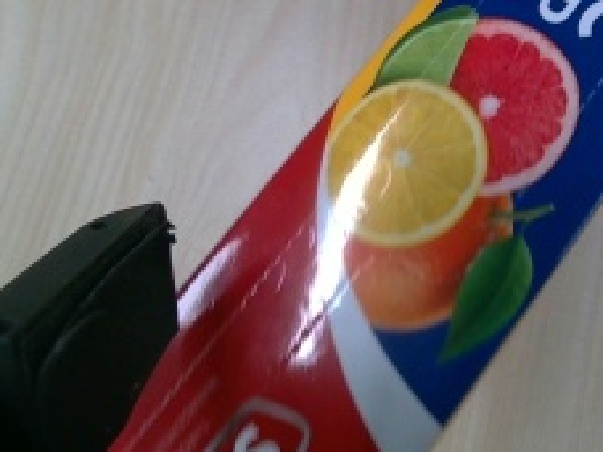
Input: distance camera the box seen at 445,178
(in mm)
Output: 101 millimetres
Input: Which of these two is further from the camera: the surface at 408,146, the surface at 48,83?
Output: The surface at 48,83
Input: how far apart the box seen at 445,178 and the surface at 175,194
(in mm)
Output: 147 millimetres
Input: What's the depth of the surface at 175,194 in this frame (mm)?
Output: 229 millimetres
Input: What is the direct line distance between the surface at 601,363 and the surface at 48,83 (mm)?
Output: 240 millimetres
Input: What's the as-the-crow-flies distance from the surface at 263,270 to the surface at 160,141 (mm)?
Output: 140 millimetres
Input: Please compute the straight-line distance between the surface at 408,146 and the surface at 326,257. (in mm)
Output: 25 millimetres
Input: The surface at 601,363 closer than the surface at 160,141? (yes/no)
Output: Yes
